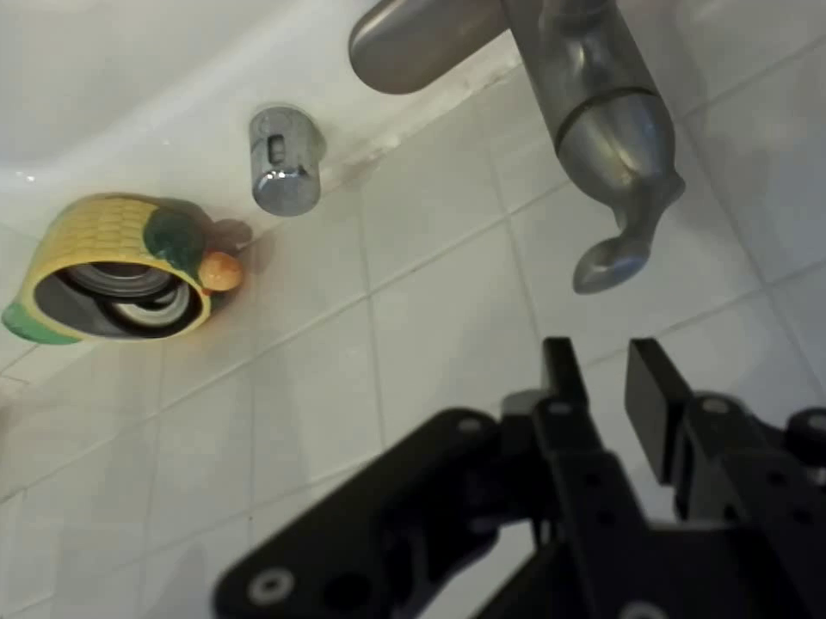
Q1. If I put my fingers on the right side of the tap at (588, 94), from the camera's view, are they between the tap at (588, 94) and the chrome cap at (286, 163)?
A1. no

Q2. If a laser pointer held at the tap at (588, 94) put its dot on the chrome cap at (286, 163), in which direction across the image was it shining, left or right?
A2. left

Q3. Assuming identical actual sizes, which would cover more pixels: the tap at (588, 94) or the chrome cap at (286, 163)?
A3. the tap

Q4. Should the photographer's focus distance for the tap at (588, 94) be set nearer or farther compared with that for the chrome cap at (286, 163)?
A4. nearer

